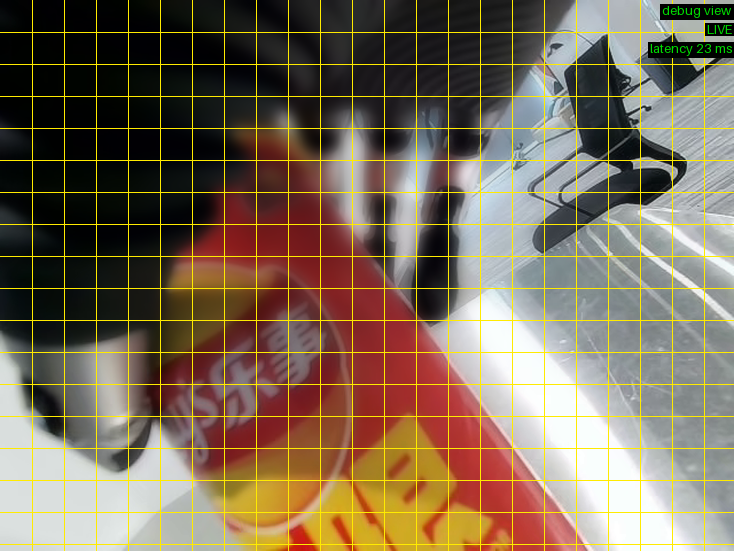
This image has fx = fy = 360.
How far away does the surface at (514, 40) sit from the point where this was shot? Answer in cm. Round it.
Approximately 6 cm.

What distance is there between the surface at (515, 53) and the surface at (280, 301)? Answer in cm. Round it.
Approximately 6 cm.

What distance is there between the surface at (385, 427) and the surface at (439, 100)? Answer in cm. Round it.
Approximately 7 cm.

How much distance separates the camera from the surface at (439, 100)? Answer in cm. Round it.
Approximately 8 cm.

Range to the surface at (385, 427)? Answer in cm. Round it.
Approximately 7 cm.

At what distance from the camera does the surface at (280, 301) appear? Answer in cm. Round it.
Approximately 7 cm.

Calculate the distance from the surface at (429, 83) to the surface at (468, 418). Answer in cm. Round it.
Approximately 7 cm.

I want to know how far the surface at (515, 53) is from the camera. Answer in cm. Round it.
Approximately 7 cm.

